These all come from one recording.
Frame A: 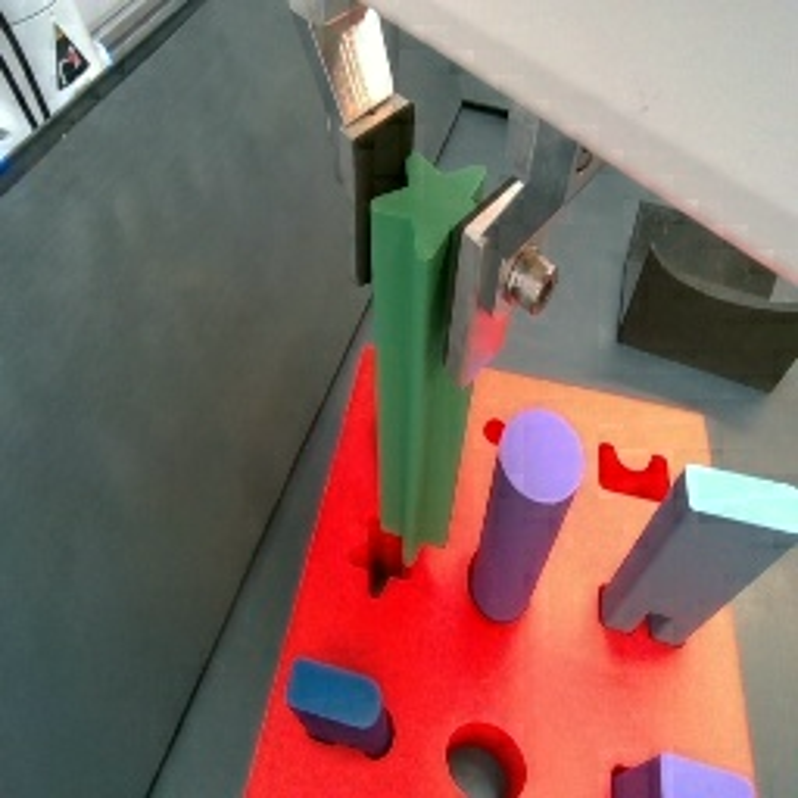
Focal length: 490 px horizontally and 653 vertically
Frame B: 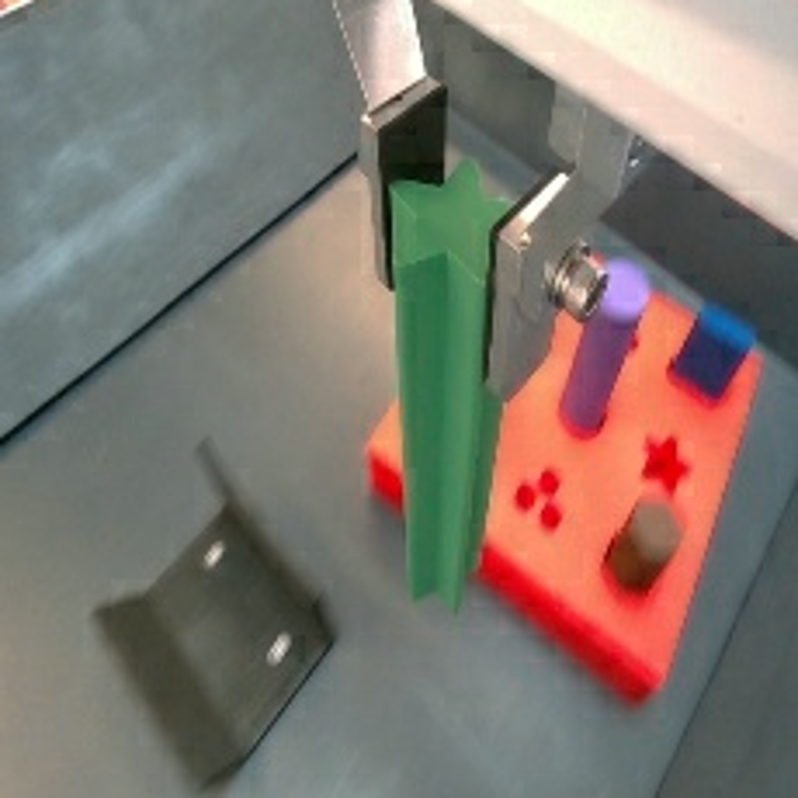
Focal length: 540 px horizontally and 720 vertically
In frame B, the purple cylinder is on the right.
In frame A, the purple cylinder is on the right.
